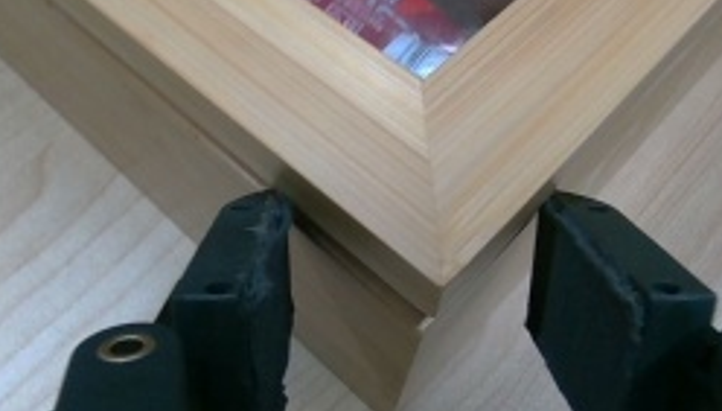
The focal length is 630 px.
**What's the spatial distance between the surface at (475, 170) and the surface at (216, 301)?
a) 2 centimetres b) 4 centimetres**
b) 4 centimetres

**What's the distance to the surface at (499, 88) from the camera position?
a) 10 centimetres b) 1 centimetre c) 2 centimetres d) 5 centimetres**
a) 10 centimetres

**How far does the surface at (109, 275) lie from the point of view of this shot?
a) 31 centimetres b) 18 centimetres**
b) 18 centimetres

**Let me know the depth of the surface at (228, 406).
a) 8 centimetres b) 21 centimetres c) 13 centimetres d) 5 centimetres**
a) 8 centimetres

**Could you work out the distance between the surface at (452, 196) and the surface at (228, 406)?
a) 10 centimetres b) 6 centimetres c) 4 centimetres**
c) 4 centimetres

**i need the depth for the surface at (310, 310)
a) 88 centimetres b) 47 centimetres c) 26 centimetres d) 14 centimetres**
d) 14 centimetres

